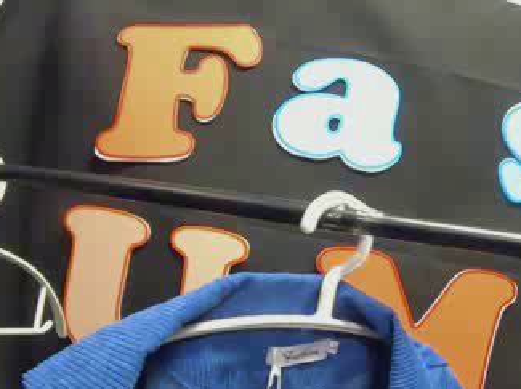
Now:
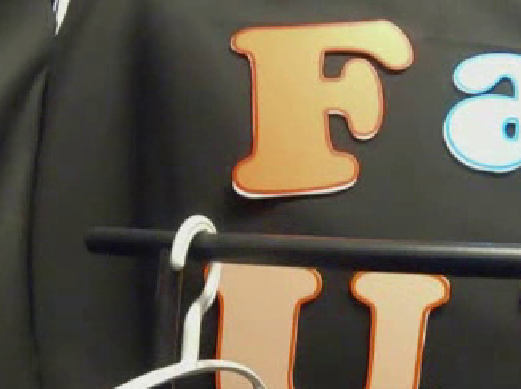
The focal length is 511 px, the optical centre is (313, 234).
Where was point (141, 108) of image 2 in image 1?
[45, 83]
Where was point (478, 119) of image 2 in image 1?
[306, 112]
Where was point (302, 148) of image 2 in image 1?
[152, 124]
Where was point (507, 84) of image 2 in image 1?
[341, 84]
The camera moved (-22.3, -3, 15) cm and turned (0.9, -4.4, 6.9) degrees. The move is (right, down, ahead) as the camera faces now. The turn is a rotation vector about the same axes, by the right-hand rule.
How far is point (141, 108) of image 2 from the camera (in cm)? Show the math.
Same point in image 1: (45, 83)
Lens distortion: too large to triangulate
Depth by eye: about 77.4 cm
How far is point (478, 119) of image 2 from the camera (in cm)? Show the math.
Same point in image 1: (306, 112)
Lens distortion: too large to triangulate
Depth by eye: about 71.6 cm
